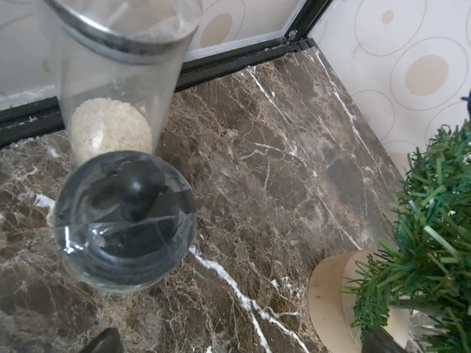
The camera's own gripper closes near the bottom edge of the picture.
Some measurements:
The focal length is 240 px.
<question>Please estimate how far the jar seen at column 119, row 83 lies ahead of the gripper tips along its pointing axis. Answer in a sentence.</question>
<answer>The forward offset of the jar seen at column 119, row 83 from the gripper's fingertips along the tool axis is 0.066 metres.</answer>
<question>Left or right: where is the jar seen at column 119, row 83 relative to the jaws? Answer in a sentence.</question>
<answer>In the photo, the jar seen at column 119, row 83 is found to the left of the gripper.</answer>
